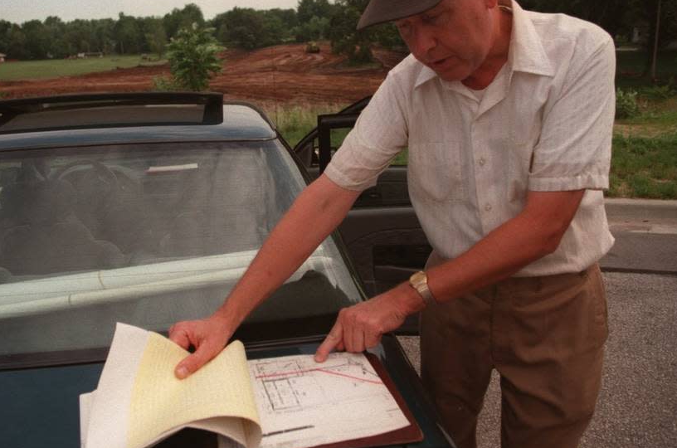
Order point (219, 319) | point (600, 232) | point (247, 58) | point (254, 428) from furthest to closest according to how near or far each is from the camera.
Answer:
1. point (247, 58)
2. point (600, 232)
3. point (219, 319)
4. point (254, 428)

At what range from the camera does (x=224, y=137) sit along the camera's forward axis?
71.6 inches

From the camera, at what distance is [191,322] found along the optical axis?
1.35 metres

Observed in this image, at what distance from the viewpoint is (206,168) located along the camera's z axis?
5.72ft

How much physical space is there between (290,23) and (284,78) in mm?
1073

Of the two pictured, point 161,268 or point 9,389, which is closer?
point 9,389

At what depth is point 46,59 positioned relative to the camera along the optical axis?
12.1 m

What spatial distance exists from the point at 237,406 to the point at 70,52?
12.8 meters

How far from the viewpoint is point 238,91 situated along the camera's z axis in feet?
37.4

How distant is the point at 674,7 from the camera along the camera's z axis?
13.6m

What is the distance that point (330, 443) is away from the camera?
1.10m

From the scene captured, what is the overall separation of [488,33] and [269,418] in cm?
94

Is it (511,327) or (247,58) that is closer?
(511,327)

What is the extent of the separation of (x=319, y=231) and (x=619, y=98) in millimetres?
10634

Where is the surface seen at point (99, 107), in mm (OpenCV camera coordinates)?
(-849, -413, 2113)

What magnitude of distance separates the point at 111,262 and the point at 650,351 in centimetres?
303

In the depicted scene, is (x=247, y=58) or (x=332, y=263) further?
(x=247, y=58)

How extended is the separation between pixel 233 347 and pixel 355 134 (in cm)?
65

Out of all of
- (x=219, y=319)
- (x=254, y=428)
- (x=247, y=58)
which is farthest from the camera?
(x=247, y=58)

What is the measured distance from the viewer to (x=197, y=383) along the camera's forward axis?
1101 millimetres

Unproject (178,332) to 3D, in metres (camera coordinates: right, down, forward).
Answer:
(-0.35, 0.23, 1.32)

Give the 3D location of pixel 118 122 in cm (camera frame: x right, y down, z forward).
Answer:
(-69, -32, 188)

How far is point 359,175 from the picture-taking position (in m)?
1.58
